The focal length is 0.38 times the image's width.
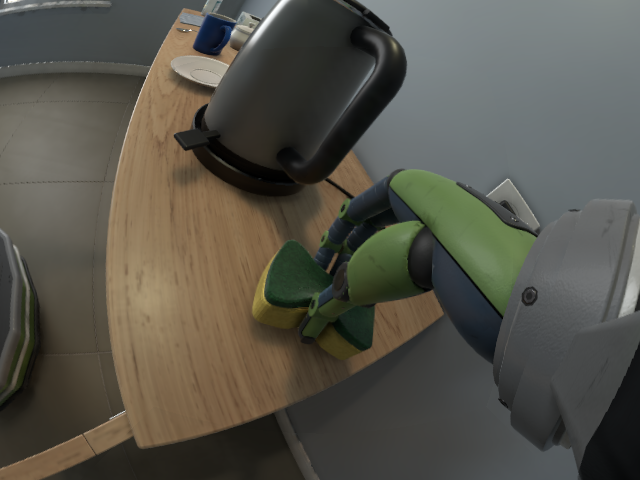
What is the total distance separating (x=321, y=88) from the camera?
19.5 cm

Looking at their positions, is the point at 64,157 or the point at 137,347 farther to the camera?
the point at 64,157

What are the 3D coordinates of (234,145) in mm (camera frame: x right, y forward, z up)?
(-87, 227, 96)

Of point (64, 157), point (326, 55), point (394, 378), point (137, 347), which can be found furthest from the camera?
point (64, 157)

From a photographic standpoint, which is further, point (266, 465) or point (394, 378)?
point (266, 465)

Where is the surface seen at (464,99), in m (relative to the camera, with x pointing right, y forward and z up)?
(0.239, 0.312, 0.232)

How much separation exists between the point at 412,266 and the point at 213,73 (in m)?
0.495

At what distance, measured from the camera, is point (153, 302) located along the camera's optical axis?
145mm

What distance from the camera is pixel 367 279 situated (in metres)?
0.096

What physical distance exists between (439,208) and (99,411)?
1.029m

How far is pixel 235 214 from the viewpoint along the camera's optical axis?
234 millimetres

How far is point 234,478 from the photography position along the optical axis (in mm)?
551

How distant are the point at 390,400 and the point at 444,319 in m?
0.227

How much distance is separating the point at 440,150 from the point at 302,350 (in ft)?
1.193

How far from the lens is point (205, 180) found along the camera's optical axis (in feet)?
0.767

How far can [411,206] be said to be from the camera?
91 millimetres

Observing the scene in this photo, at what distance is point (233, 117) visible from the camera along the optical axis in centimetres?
21.1

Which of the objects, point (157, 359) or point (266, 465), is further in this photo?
point (266, 465)

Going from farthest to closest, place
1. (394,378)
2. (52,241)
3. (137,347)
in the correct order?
(52,241)
(394,378)
(137,347)

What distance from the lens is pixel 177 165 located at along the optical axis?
222 millimetres

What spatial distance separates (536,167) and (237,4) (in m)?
2.253

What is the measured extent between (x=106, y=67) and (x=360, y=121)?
8.040 ft

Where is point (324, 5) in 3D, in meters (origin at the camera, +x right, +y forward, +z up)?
(0.004, 0.138, 0.193)
